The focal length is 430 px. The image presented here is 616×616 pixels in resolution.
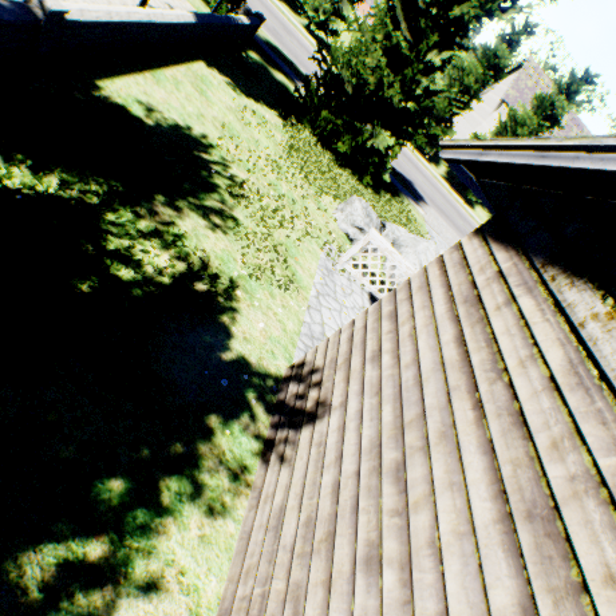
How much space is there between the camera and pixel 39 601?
2.97 metres

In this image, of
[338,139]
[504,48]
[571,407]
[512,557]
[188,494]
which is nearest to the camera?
[512,557]

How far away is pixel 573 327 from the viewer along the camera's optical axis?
2925 millimetres

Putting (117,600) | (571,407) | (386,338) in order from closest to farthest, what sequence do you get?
(571,407), (117,600), (386,338)

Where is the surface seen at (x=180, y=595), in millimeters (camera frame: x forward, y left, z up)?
(3654, 1089, -2413)

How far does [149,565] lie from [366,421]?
7.23 feet

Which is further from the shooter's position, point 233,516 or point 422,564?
point 233,516

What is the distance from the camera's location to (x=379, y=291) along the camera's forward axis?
10937 millimetres

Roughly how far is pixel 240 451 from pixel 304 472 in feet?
3.48

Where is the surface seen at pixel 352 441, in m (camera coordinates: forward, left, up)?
(3.94, -0.39, -1.20)

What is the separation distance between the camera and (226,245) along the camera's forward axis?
7194mm

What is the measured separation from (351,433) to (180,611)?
6.68ft

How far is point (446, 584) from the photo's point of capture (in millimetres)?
2433

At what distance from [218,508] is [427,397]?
2.41 m

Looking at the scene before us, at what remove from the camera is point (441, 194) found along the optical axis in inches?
1159

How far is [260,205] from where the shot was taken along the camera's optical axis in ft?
29.2

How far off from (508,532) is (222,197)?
7097 mm

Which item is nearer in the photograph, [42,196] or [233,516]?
[233,516]

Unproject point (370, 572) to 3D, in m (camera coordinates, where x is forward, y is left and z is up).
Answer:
(2.86, -0.39, -1.71)

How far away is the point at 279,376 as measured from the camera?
6.21m

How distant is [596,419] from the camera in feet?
7.90

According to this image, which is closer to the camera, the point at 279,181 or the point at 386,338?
the point at 386,338

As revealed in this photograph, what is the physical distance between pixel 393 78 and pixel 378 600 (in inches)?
572
